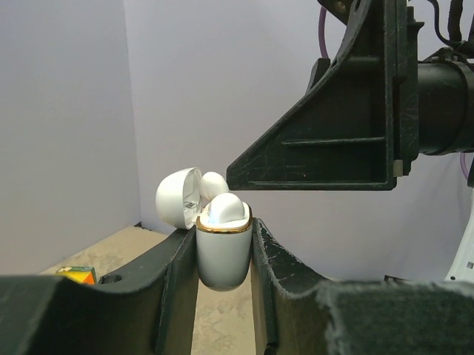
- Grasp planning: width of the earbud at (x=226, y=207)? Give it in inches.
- The earbud at (x=226, y=207) has a width of 0.6 inches.
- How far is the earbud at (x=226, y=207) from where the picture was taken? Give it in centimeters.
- The camera sees the earbud at (x=226, y=207) at a depth of 11.5 centimeters.
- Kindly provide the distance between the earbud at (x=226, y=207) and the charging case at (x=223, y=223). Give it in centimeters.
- From the earbud at (x=226, y=207) to the charging case at (x=223, y=223) it is 0.7 centimeters.
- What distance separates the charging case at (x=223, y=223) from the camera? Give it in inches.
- The z-distance from the camera to the charging case at (x=223, y=223) is 4.4 inches.
